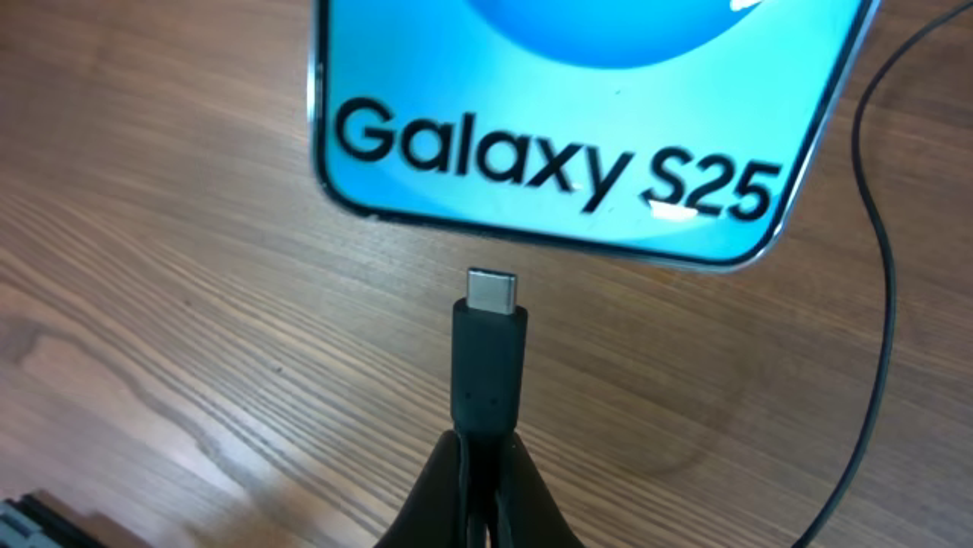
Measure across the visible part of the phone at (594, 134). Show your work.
Physical size ≈ 6.9 cm
Edges: (313, 134), (820, 134)
Size in the image = 820 − 313 = 507 px
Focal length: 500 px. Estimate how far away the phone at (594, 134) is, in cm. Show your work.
Distance from the camera = focal length × physical size ÷ size in the image = 500 × 6.9 ÷ 507 = 6.8 cm
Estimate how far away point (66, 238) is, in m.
0.453
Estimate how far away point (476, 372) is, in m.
0.089
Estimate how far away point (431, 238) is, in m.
0.372
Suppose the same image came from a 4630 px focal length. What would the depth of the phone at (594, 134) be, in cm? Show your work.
Distance from the camera = focal length × physical size ÷ size in the image = 4630 × 6.9 ÷ 507 = 63.0 cm
